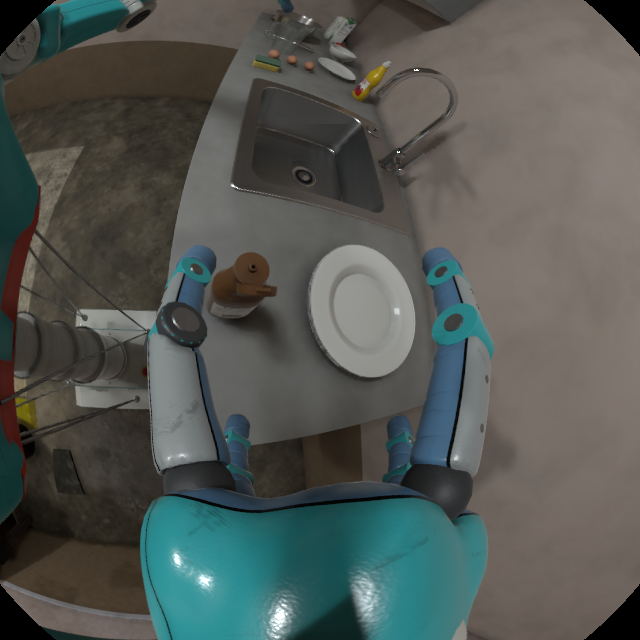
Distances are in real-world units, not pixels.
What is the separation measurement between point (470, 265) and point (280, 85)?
79.2 cm

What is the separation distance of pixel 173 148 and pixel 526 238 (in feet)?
6.296

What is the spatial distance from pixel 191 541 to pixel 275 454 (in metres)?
1.427

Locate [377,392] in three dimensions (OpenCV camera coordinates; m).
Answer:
(0.121, 0.153, 0.504)

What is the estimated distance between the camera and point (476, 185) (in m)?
0.487

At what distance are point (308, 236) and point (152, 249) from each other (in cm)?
108.6

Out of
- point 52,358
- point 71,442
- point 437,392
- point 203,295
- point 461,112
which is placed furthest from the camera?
point 71,442

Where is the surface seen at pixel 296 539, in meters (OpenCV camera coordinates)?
(-0.003, 0.027, 0.022)

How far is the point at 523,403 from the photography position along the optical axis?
0.392 metres

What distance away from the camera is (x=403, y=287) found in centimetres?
54.8

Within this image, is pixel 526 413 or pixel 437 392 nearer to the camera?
pixel 437 392

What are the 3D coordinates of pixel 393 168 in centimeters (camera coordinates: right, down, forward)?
(22.0, -45.4, 63.3)

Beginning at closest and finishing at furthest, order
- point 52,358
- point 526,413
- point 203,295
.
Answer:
point 203,295, point 52,358, point 526,413

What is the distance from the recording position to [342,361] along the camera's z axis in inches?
16.97

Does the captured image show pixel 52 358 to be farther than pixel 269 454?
No

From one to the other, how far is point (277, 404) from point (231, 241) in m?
0.292

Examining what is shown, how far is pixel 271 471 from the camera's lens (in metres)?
1.203

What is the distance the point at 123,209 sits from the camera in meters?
1.020

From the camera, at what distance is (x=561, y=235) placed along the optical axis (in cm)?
31.7

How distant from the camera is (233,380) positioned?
0.370m

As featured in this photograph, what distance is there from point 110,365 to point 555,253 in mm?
1229

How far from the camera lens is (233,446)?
117mm

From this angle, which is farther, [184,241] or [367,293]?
[367,293]
